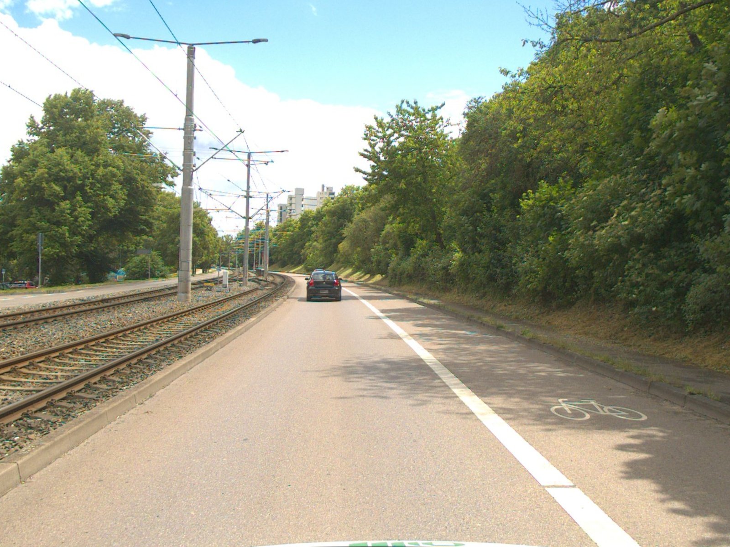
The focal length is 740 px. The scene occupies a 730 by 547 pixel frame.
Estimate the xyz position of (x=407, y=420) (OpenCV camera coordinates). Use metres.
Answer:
(0.45, 1.47, 7.74)

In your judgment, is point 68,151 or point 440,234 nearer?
point 440,234

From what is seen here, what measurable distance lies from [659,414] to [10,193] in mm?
51004

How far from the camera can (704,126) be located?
13234 millimetres

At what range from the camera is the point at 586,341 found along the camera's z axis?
49.5 feet

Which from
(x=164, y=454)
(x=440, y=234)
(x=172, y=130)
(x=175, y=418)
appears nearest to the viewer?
(x=164, y=454)

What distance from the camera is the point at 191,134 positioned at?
3170 centimetres

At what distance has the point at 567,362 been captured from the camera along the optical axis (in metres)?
13.0

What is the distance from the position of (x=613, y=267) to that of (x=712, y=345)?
2.97 metres

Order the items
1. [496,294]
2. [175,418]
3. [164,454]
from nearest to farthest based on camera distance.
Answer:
[164,454] < [175,418] < [496,294]

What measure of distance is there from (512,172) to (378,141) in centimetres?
1766

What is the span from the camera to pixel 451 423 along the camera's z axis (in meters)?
7.55

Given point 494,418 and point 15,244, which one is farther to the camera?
point 15,244

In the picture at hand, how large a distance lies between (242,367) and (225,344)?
3.09m

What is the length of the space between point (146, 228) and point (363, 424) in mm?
56398

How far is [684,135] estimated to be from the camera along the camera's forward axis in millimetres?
12937

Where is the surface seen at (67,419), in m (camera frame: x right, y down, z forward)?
(-2.99, 1.40, 7.43)

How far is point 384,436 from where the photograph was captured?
22.9 ft

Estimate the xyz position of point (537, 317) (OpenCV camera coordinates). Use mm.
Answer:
(4921, 1183, 20989)

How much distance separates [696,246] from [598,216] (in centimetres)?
265

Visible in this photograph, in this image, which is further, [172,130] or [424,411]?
[172,130]

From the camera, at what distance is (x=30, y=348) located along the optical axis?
44.7 ft

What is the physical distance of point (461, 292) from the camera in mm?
34413
